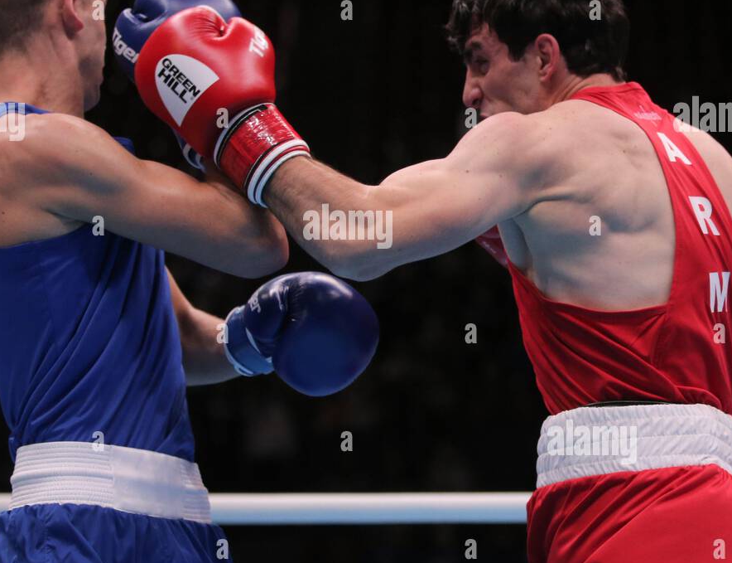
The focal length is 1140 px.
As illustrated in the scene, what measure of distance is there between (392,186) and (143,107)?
663 centimetres

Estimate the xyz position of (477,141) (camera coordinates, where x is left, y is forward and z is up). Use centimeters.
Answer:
(-22, 227, 28)

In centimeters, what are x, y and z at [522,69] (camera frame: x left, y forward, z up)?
(-35, 252, 47)

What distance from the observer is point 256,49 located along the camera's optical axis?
7.71 feet

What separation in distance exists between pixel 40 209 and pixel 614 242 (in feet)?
3.61

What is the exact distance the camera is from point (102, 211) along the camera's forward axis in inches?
84.0

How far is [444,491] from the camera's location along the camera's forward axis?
684 centimetres

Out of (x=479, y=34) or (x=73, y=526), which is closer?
(x=73, y=526)

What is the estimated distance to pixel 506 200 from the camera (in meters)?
2.22

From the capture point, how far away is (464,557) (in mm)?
6415

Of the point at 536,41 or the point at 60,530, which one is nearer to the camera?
the point at 60,530

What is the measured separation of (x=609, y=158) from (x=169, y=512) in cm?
109

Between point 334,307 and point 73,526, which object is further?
point 334,307

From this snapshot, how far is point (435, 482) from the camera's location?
6799mm

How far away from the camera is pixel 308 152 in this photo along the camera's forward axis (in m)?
2.31

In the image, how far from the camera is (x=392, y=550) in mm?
6448

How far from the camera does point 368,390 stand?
23.8 feet

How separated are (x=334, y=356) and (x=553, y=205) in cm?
55

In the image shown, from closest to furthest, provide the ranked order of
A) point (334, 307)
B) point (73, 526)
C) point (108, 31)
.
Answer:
point (73, 526) < point (334, 307) < point (108, 31)

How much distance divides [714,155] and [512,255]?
50cm

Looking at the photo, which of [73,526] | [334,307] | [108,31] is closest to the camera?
[73,526]

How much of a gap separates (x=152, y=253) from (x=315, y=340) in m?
0.38

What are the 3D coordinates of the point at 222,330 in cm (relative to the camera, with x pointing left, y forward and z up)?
(33, 264, -11)
